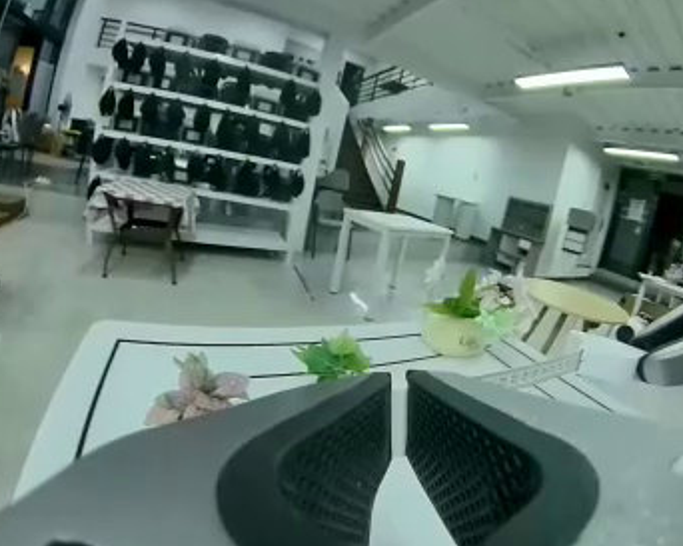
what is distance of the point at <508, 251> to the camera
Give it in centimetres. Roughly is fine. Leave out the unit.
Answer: 453
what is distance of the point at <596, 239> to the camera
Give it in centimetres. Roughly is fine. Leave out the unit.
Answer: 450
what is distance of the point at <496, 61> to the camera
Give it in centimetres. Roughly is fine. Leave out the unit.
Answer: 281
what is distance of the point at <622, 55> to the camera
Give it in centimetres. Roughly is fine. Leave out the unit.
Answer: 163
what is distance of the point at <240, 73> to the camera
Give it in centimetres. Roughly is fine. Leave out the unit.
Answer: 240
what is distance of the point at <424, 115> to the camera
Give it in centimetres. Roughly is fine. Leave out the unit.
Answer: 488
